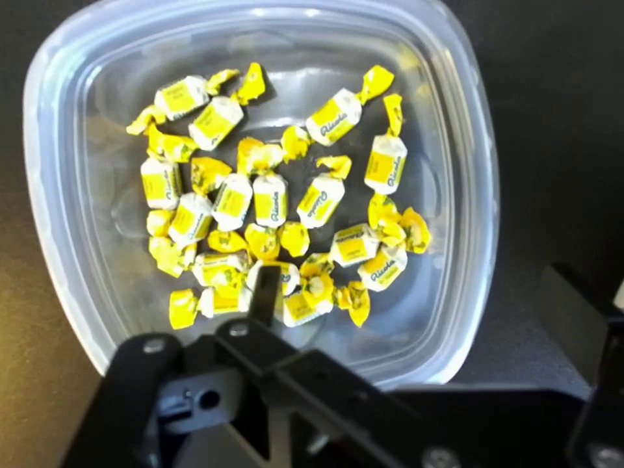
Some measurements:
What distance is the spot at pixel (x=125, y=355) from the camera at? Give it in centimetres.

Depth: 10.5 centimetres.

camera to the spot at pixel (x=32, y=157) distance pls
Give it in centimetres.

Approximately 17.8 centimetres.

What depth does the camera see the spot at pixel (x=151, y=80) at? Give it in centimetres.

Its depth is about 20.5 centimetres.

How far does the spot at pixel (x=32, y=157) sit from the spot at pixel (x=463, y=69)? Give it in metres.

Around 0.157 metres, point to point.

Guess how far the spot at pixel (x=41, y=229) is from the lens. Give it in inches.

7.3 inches, roughly.

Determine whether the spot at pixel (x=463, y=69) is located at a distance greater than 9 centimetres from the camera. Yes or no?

yes

